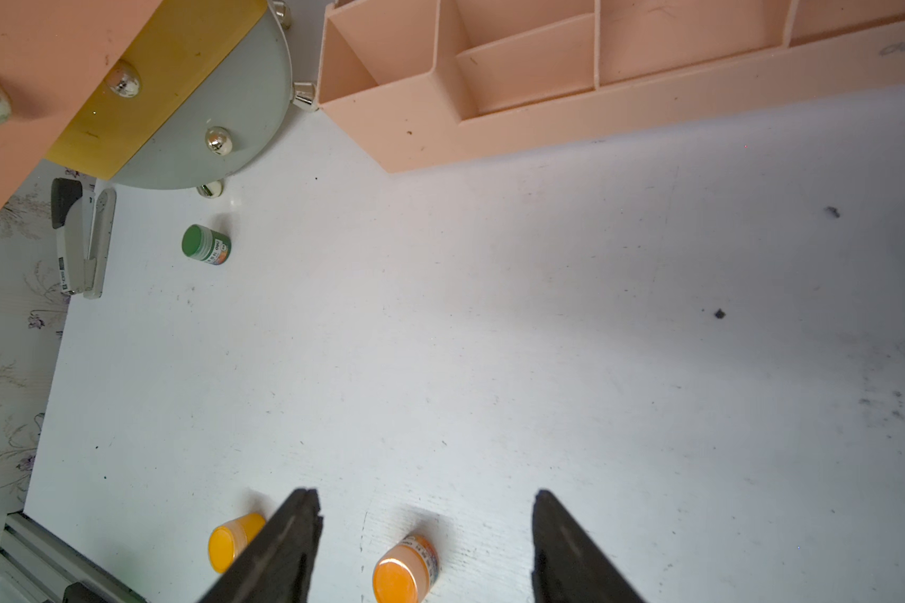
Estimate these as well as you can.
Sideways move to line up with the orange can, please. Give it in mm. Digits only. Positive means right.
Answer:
-148
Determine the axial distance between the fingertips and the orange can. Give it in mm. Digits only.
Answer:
112
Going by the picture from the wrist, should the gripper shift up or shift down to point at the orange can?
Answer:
down
